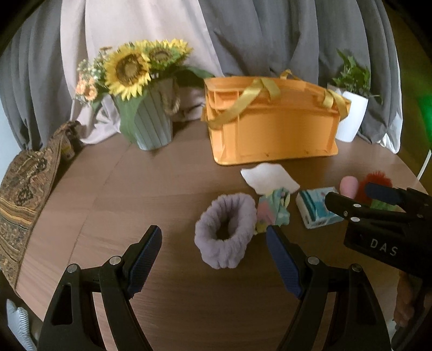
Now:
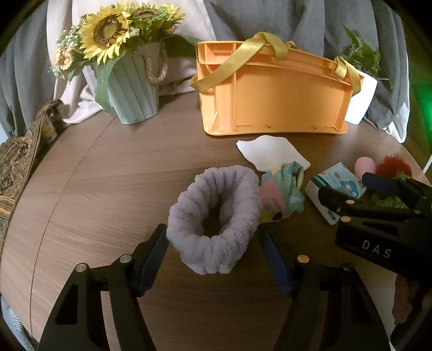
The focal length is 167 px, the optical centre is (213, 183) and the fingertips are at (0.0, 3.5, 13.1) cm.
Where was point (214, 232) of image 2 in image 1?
[225, 238]
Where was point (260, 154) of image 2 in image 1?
[259, 179]
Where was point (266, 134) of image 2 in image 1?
[265, 161]
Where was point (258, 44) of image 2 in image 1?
[257, 90]
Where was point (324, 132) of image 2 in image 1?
[316, 155]
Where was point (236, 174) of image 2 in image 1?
[239, 199]
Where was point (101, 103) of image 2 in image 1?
[125, 133]
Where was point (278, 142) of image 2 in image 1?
[274, 169]
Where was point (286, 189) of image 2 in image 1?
[276, 208]
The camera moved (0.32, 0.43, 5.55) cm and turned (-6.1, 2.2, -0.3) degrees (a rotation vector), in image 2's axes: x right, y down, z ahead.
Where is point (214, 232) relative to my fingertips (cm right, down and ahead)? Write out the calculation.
Same point in image 1: (225, 238)
Lens distortion: too large to triangulate
Depth ≈ 14.3 cm
Right of the camera ≈ 0.1 cm
Down from the camera ≈ 4.4 cm
Offset = (right, down, depth) - fingertips = (0.1, 4.4, 14.3) - (0.0, 3.5, 13.1) = (0.1, 0.9, 1.2) cm
Is that point where the fingertips would close? maybe
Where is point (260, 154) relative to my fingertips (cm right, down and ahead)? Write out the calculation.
Same point in image 1: (259, 179)
Lens distortion: small
Without the rotation = (259, 179) rotated by (6.1, -2.2, 0.3) degrees = (253, 161)
Shift in x = 253 - 260 = -7 px, too small to triangulate
Depth ≈ 20.5 cm
Right of the camera ≈ 5.9 cm
Down from the camera ≈ -3.8 cm
Offset = (right, down, depth) - fingertips = (5.9, -3.8, 20.5) - (0.0, 3.5, 13.1) = (5.9, -7.3, 7.4) cm
Is that point where the fingertips would close? no
